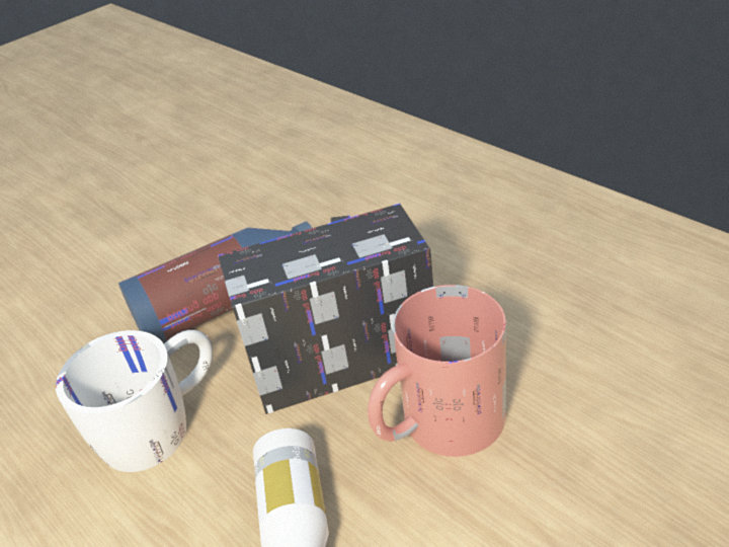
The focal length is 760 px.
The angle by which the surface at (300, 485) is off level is 27°.
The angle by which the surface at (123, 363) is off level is 88°.
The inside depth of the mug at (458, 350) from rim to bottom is 9.2 cm.
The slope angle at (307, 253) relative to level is 0°.
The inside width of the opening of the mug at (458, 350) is 7.2 cm.
